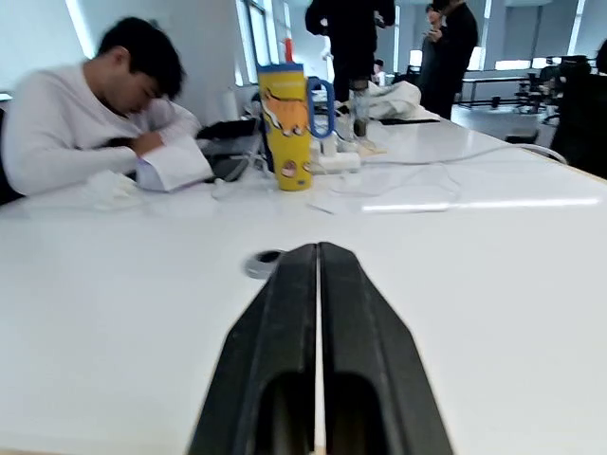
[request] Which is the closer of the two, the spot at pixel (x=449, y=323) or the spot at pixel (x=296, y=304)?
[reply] the spot at pixel (x=296, y=304)
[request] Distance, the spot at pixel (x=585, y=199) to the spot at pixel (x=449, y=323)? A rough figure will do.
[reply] 355 mm
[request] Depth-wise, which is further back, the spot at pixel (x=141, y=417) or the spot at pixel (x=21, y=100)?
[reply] the spot at pixel (x=21, y=100)
